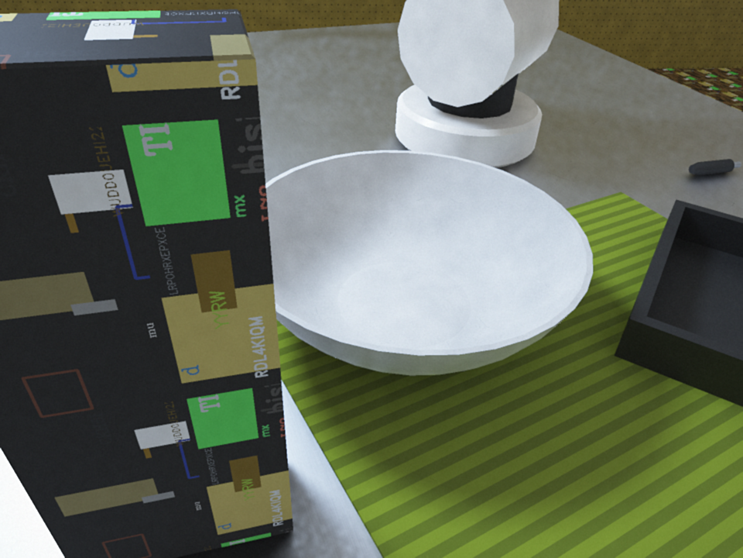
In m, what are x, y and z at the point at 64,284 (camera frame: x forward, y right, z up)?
(0.136, -0.073, -0.001)

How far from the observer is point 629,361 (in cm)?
31.1

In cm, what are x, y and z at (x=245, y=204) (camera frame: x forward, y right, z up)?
(13.6, -3.0, 1.7)

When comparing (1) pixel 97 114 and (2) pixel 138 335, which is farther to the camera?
(2) pixel 138 335

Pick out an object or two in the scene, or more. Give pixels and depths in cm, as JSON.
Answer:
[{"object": "plug", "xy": [713, 167], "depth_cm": 48.9}]

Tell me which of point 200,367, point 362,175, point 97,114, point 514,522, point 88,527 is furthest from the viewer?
point 362,175

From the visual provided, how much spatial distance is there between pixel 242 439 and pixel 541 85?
590 mm

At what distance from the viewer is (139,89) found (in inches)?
4.50

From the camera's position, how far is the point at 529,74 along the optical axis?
2.242 ft

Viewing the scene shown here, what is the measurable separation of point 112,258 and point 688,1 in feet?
11.60

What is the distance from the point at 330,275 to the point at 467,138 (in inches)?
7.51

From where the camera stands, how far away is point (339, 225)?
0.37 metres

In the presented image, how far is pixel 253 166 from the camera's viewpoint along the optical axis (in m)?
0.13

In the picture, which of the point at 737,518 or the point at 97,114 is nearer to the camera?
the point at 97,114

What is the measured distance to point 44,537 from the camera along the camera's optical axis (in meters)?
0.23

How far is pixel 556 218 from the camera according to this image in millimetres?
330

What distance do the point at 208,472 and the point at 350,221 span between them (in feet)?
0.69

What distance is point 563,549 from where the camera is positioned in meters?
0.23
